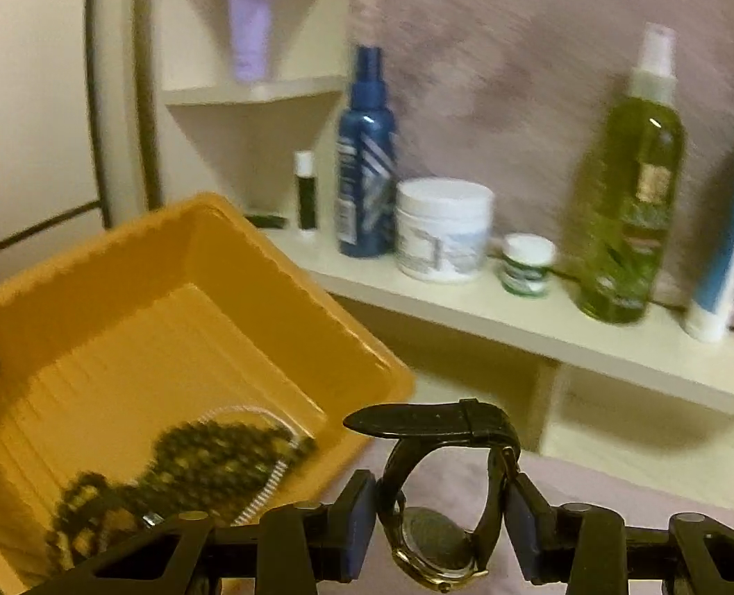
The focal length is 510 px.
**Does the blue spray bottle at 364,157 appear closer to the camera than the white shelf at 580,338 in this picture? True or false?**
False

**Depth of the beads at 199,455 from the viewer? [millimetres] Answer in a sentence.**
The depth of the beads at 199,455 is 285 millimetres.

**Roughly how far is the white jar at 442,230 from the tray at 114,324 in the actual scene? [millimetres] Answer in a sentence.**
As the crow flies, the white jar at 442,230 to the tray at 114,324 is 231 millimetres.

